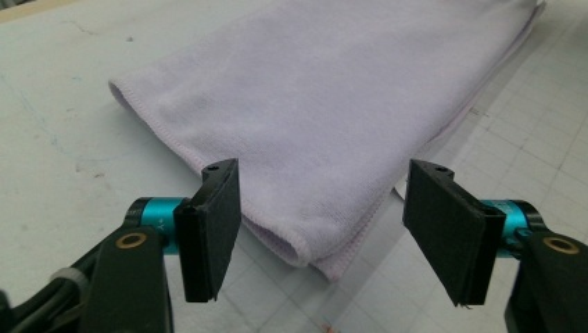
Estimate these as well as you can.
[INFO] range to pixel (495, 65): 24.2 centimeters
[INFO] pixel (386, 161) to the towel at (333, 125) dist: 4.0 centimeters
[INFO] pixel (222, 196) / pixel (187, 93) distance: 13.0 centimeters
[INFO] pixel (125, 210) depth value: 16.1 centimeters
[INFO] far object pixel (222, 196) vs pixel (386, 161): pixel (386, 161)
[INFO] Distance (pixel (225, 65), pixel (393, 93)): 11.7 centimeters
[INFO] the towel at (333, 125) range from camera: 18.8 centimeters
[INFO] pixel (187, 93) z distance from camera: 19.2 centimeters
